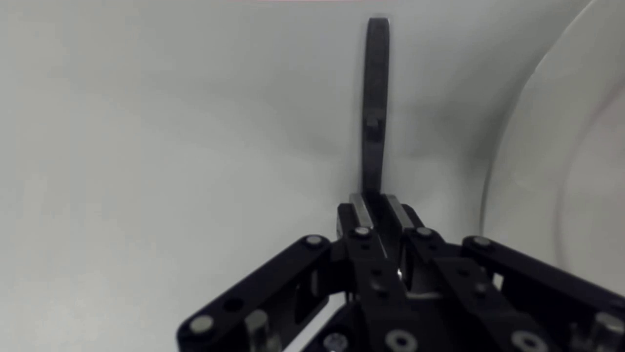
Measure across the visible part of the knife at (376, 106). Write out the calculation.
True span ≈ 1.2 cm
Edges: (362, 106), (386, 107)
Span in pixels = sqrt((386 - 362)^2 + (107 - 106)^2) = 24 px
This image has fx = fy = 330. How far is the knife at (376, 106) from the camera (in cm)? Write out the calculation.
Depth = focal length * true span / span in pixels = 330 * 1.2 / 24 = 16.5 cm
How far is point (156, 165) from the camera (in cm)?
17.2
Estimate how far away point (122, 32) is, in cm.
16.1
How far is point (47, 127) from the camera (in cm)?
17.0
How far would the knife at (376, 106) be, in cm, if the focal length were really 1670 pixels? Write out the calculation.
Depth = focal length * true span / span in pixels = 1670 * 1.2 / 24 = 83.5 cm
